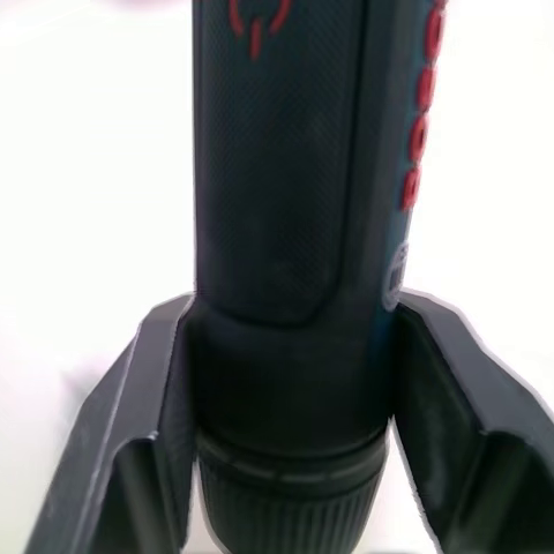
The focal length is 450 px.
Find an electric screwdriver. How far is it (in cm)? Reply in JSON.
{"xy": [313, 91], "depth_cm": 5.6}
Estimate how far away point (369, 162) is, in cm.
6.0
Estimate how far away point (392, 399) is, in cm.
8.1
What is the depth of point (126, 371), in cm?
6.5
